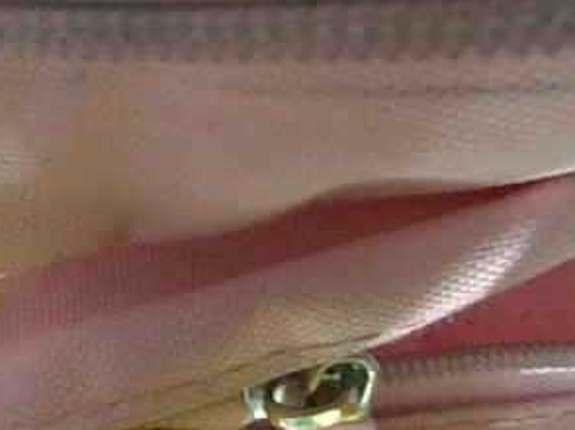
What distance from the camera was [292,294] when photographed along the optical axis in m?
0.084

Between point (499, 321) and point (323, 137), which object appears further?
point (499, 321)

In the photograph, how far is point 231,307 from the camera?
84 millimetres

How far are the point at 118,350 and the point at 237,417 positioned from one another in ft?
0.054

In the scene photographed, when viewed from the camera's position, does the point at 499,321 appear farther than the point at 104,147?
Yes

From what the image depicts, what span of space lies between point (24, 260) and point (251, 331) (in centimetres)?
2.7

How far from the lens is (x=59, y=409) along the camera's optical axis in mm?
85

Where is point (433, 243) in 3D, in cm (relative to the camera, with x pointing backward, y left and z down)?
(-8.3, -1.6, 0.3)

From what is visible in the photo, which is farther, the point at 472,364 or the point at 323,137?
the point at 472,364

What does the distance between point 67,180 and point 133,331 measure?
0.019 m

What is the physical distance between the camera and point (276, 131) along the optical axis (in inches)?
2.92

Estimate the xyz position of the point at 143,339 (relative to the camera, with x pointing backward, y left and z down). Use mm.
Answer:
(-85, 16, 14)

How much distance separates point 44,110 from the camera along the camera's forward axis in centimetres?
7.4

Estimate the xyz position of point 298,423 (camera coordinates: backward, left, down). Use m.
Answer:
(-0.089, -0.001, 0.024)

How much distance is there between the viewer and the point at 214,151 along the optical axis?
0.076 meters

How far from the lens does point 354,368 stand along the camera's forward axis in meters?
0.091

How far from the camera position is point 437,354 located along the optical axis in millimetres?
97

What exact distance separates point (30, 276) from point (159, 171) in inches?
0.90

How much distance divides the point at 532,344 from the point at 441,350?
0.038ft

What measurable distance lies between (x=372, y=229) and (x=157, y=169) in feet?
0.082

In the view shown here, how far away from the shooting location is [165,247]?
0.088m
